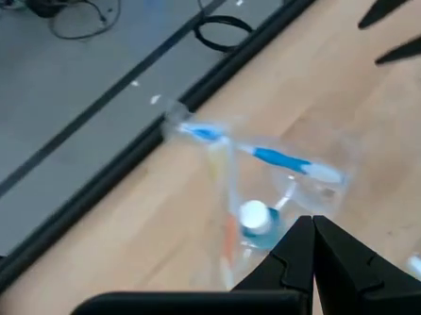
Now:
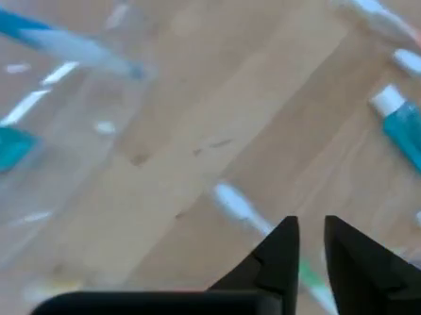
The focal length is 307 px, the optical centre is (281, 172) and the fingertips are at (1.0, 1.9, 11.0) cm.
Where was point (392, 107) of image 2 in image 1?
out of view
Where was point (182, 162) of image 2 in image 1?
[381, 240]
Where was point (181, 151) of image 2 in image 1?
[379, 233]
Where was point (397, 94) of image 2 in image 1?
out of view
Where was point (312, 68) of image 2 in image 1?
out of view
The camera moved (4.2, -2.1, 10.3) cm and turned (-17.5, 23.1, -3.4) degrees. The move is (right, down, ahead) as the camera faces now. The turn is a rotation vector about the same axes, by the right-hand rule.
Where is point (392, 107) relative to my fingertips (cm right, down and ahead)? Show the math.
Match in image 1: out of view, so can't triangulate
Depth ≈ 25.6 cm
Right of the camera = (x − centre x) × depth / focal length = (392 − 281) × 25.6 / 307 = 9.3 cm
Down from the camera = (y − centre y) × depth / focal length = (107 − 172) × 25.6 / 307 = -5.4 cm
From the fingertips = (right, down, depth) − fingertips = (9.3, -5.4, 25.6) − (1.0, 1.9, 11.0) = (8.3, -7.3, 14.6) cm
Between the fingers? no
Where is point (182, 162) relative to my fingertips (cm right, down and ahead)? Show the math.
Match in image 1: (381, 240)
Lens distortion: small
Without the rotation = (381, 240) rotated by (17.5, -23.1, 3.4) degrees = (251, 145)
Shift in x = 251 − 182 = 69 px
Pixels from centre = 251 − 281 = -30 px
Depth = (focal length × move right − pixels from centre × move ahead) / shift = (307 × 4.2 − (-30) × 10.3) / 69 = (1289.4 − (-309)) / 69 = 1598.4 / 69 = 23.2 cm
Right of the camera = (x − centre x) × depth / focal length = (182 − 281) × 23.2 / 307 = -7.5 cm
Down from the camera = (y − centre y) × depth / focal length = (162 − 172) × 23.2 / 307 = -0.8 cm
From the fingertips = (right, down, depth) − fingertips = (-7.5, -0.8, 23.2) − (1.0, 1.9, 11.0) = (-8.5, -2.7, 12.2) cm
Between the fingers? no
